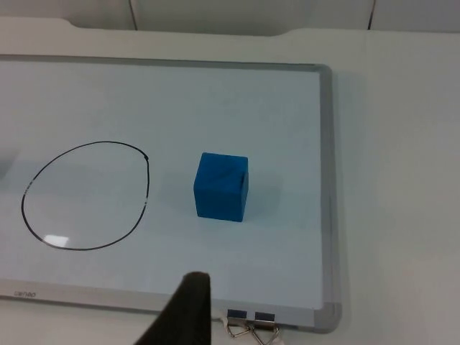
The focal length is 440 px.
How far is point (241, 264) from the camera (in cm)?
43.4
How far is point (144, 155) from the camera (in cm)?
53.7
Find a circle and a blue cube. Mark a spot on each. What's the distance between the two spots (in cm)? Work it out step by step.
Circle: at (83, 203), depth ≈ 49.4 cm
Blue cube: at (221, 185), depth ≈ 43.1 cm
Gap across the image ≈ 15.6 cm
Depth gap = 49.4 - 43.1 = 6.3 cm
Distance = √(gap across the image² + depth gap²) = √(15.6² + 6.3²) = 16.8 cm
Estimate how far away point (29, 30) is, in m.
0.749
